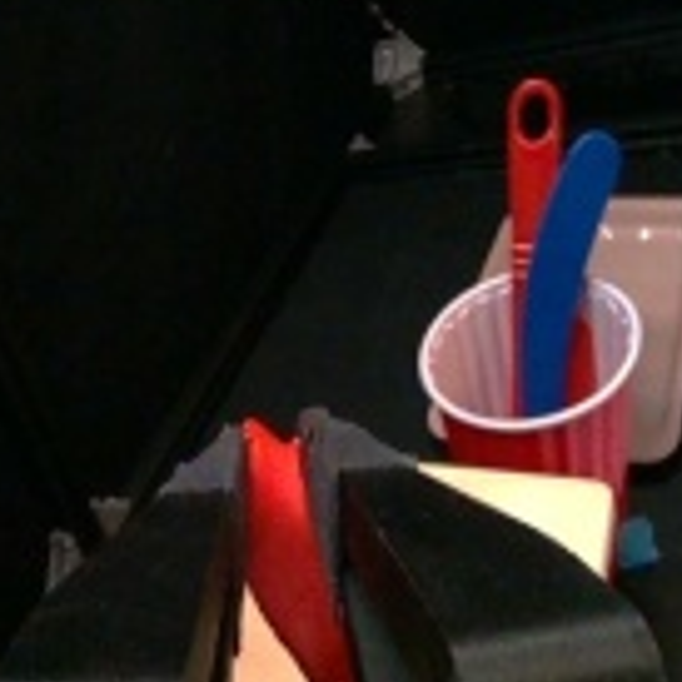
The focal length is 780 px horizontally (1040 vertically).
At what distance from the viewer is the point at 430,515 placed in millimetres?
101

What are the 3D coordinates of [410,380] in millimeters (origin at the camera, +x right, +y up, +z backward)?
(51, -23, -599)

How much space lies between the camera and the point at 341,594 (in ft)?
0.423

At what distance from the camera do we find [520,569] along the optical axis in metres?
0.087

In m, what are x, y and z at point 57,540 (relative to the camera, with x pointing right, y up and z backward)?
(-0.204, -0.108, -0.543)

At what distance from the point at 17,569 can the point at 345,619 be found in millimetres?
453

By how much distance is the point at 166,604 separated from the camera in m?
0.083

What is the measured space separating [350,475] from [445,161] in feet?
2.349

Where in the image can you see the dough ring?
(296, 619)

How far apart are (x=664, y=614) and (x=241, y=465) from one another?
0.351 m

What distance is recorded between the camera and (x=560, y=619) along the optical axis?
0.258 feet

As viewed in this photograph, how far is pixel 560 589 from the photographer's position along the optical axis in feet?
0.272

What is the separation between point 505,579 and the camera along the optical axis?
0.281 ft

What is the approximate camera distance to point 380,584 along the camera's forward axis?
0.104 m
